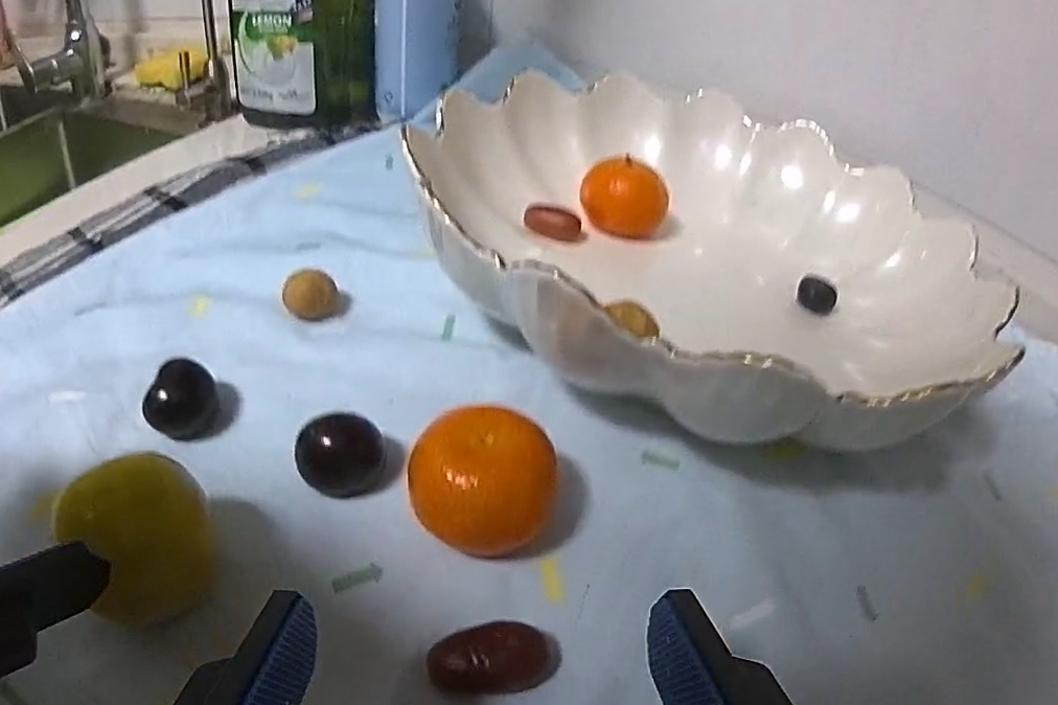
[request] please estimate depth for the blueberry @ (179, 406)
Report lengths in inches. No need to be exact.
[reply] 8 inches
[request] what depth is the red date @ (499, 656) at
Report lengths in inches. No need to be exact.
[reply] 6 inches
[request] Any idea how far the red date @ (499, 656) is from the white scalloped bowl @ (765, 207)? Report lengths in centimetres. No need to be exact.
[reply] 31 centimetres
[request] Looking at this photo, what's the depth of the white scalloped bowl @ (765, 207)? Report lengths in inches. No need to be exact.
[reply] 13 inches
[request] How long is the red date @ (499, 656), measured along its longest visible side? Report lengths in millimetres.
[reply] 34 millimetres
